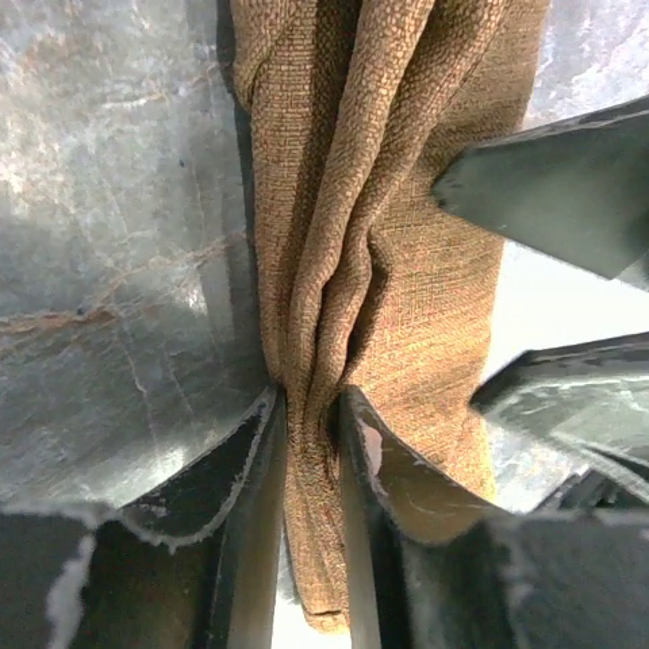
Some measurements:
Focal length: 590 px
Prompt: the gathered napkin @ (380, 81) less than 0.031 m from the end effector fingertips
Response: no

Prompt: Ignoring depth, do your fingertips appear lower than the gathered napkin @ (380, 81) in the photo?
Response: yes

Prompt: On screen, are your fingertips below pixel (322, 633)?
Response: no

